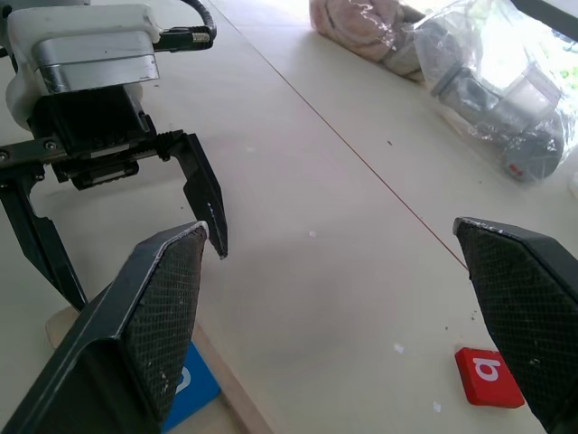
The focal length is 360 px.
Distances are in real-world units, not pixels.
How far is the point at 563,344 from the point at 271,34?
1.638ft

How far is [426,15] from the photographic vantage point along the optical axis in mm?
421

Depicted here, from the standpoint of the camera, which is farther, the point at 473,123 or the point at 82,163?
the point at 473,123

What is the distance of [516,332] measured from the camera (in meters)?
0.07

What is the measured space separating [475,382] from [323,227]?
0.13m

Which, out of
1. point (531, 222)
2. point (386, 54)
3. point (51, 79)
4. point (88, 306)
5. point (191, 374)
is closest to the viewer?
point (88, 306)

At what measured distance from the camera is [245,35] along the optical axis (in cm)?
45.9

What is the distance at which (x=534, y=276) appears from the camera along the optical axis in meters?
0.07

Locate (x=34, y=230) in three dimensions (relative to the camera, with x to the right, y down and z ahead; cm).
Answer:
(-11.3, 0.7, 15.9)

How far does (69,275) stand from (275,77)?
318 millimetres

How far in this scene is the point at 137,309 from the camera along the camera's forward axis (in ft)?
0.20

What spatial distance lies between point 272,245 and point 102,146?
120mm

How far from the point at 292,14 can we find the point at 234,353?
0.53m

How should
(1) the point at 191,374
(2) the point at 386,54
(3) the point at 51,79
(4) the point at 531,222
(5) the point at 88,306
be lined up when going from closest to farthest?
(5) the point at 88,306 < (3) the point at 51,79 < (1) the point at 191,374 < (4) the point at 531,222 < (2) the point at 386,54

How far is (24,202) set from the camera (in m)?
0.16

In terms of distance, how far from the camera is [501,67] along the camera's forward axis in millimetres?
393

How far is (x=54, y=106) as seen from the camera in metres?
0.14

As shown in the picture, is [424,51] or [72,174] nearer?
[72,174]

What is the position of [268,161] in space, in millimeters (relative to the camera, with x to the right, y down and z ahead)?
(-13, -45, 299)

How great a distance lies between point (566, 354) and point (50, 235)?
7.38 inches

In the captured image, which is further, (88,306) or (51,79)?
(51,79)

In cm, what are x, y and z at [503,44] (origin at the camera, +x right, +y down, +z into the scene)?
(24.5, -19.0, 38.8)

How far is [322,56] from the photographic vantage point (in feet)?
1.54
